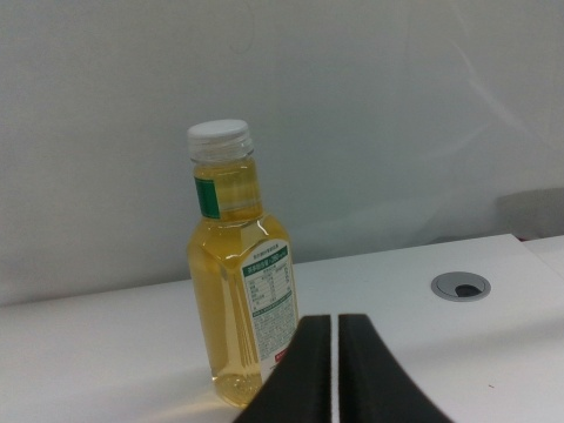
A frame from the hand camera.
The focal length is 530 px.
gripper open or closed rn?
Looks closed
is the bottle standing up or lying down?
It's standing upright.
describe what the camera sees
A bottle of yellow liquid with a white cap and a label stands on a white table against a grey wall or partition, with dark gripper fingers at the bottom edge and a round grey-rimmed hole in the tabletop to the right.
Find which of the spot at (382, 170) and the spot at (52, 364) lies farther from the camera. Answer in JSON.
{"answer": "spot at (382, 170)"}
What margin of depth does the spot at (0, 370) have over the yellow-liquid bottle at pixel (240, 276), in meters? Answer in JSON.
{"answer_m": 0.13}
Would the spot at (287, 133) be more than 1 m from the camera in this shot? Answer in JSON.
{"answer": false}
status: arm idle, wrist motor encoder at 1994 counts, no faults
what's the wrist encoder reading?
1994 counts
